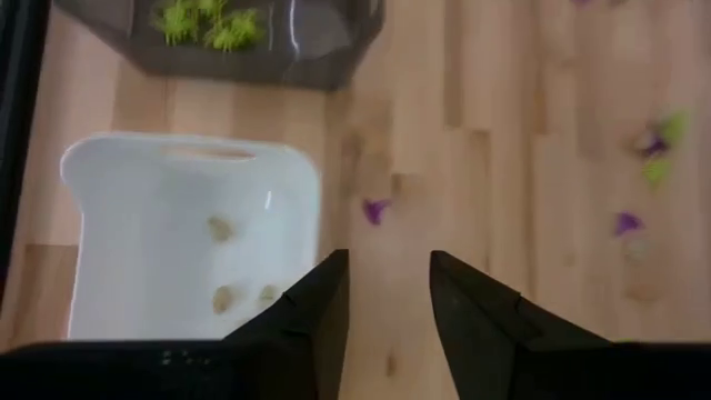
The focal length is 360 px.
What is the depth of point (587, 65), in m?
0.343
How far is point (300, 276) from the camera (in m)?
0.274
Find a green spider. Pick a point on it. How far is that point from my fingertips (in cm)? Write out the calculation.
Where the fingertips would meet: at (392, 266), depth ~ 11.0 cm
Green spider: at (176, 21), depth ~ 27.8 cm
Ahead = object depth - fingertip depth = 27.8 - 11.0 = 16.8 cm
Right of the fingertips ~ -15.3 cm
Down from the fingertips ~ -16.1 cm
Total distance = sqrt(ahead**2 + right**2 + down**2) = sqrt(16.8**2 + (-15.3)**2 + (-16.1)**2) = 27.8 cm
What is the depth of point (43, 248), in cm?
25.1
